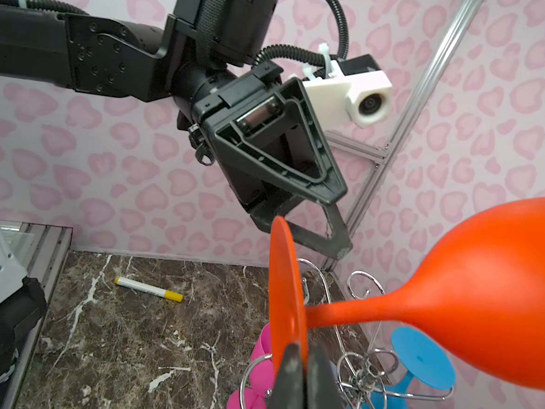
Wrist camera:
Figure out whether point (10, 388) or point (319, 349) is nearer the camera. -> Point (319, 349).
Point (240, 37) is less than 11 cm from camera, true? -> No.
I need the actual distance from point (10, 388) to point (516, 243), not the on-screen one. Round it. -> 64 cm.
